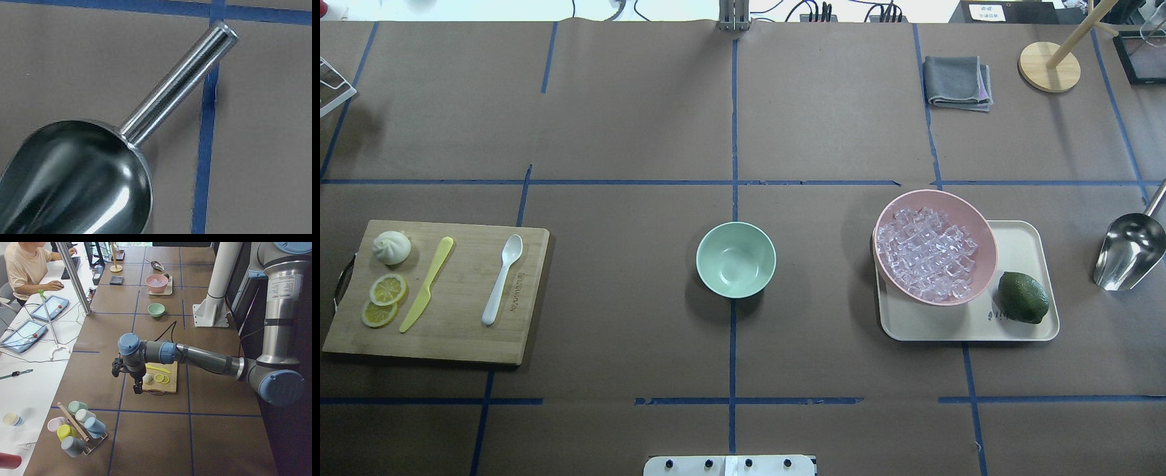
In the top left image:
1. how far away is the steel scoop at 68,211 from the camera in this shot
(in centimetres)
32.5
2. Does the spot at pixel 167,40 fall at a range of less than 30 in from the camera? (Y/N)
Y.
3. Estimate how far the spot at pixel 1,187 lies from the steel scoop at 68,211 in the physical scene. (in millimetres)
47
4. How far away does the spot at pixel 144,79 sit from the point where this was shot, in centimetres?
34.9
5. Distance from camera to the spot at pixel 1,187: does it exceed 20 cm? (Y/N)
Y.
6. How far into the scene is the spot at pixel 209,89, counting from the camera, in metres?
0.346
